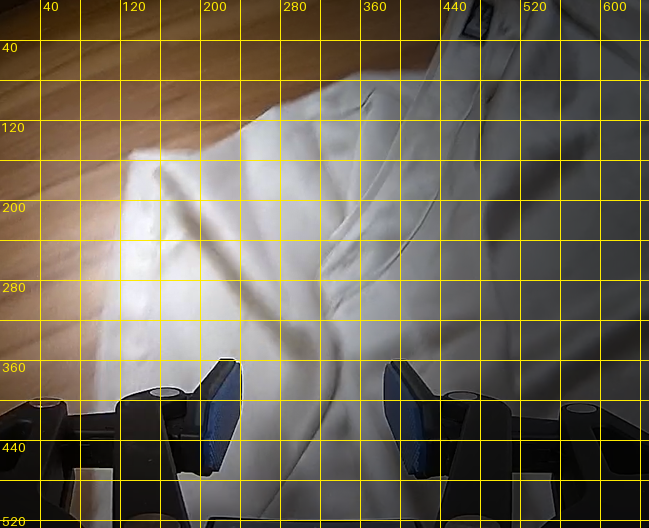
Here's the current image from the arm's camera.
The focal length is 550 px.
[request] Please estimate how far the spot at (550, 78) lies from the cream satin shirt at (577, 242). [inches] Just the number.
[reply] 4.1
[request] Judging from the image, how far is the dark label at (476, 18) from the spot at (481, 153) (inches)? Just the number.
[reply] 3.9
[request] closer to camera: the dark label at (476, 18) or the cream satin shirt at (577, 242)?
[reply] cream satin shirt
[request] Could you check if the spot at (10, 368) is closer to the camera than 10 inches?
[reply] yes
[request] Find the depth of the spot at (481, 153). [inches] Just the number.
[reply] 10.2
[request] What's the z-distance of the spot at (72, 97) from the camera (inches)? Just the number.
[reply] 10.3
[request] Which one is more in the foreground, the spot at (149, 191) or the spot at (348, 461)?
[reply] spot at (348, 461)
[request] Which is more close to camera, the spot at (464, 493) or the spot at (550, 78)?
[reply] spot at (464, 493)
